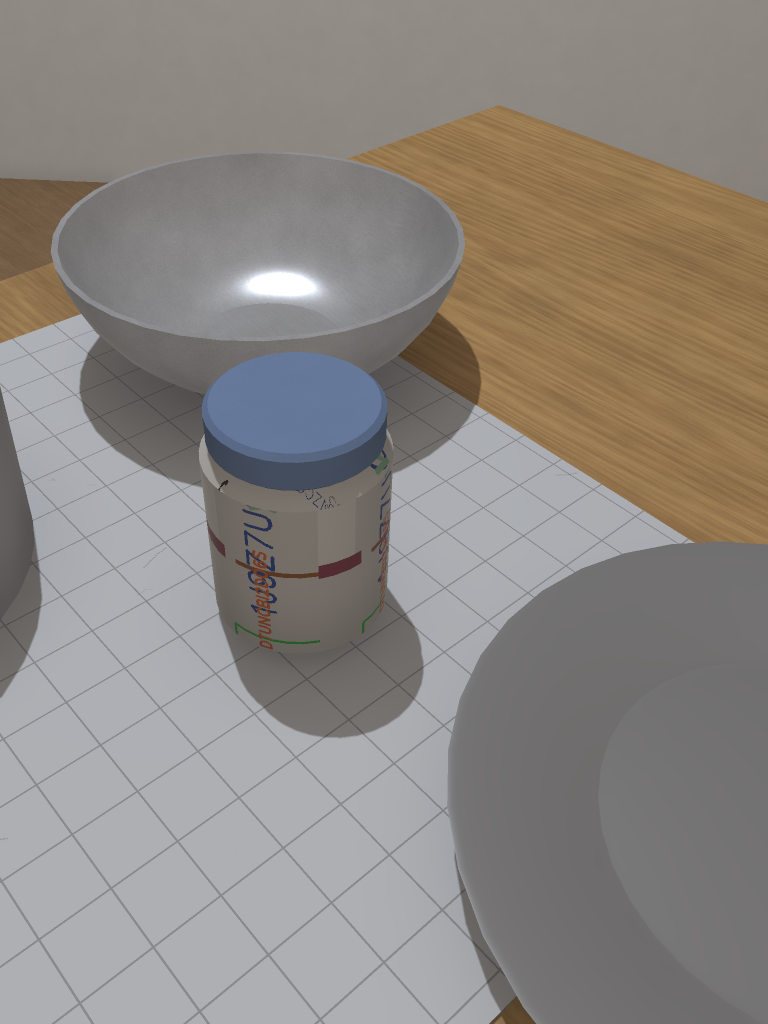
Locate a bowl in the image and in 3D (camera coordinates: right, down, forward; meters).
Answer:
(257, 262), at (-0.072, -0.141, 0.552)

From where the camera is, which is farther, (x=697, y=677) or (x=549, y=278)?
(x=549, y=278)

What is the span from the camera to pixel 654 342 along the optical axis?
53.4 cm

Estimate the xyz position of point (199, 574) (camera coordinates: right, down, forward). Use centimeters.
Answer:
(-7.4, 2.5, 39.1)

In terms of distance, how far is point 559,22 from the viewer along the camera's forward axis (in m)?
2.366

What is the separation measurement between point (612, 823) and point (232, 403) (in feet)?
0.593

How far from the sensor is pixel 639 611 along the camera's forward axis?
0.366 m

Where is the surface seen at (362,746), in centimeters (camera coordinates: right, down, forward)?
(-0.7, 8.0, 33.3)

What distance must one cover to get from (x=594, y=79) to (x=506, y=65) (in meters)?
0.225

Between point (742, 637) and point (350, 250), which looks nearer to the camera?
point (742, 637)

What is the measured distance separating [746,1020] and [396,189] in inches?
16.39

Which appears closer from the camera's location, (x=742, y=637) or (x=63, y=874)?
(x=63, y=874)

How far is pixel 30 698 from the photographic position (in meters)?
0.343

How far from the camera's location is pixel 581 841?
0.989 ft

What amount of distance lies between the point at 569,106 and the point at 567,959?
255.0 cm

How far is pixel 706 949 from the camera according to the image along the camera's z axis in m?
0.280

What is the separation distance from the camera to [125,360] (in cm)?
50.2

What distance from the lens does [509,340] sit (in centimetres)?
53.1
